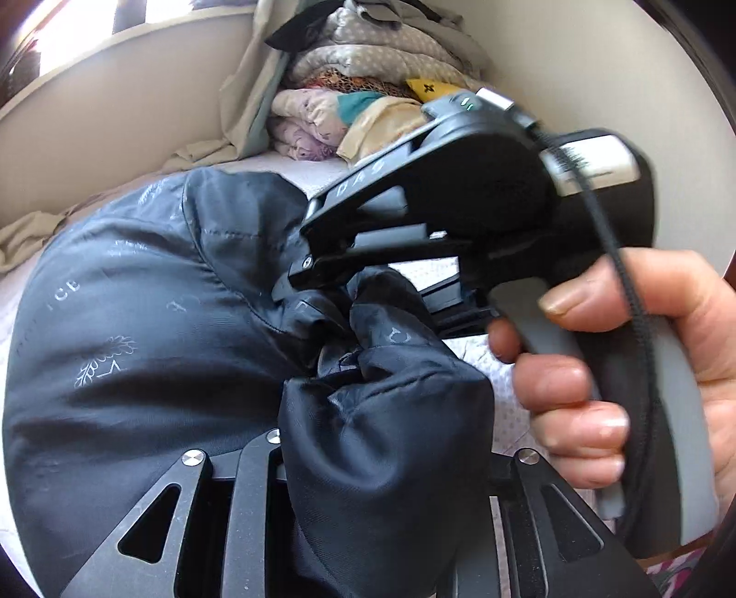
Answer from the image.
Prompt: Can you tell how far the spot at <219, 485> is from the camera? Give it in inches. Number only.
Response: 2.4

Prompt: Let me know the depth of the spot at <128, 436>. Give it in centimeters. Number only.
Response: 7.2

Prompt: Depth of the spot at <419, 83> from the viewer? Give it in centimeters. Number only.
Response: 48.1

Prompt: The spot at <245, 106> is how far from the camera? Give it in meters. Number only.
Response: 0.605

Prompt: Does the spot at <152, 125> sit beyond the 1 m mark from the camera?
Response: No

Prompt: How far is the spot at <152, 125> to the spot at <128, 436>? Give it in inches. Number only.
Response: 36.6

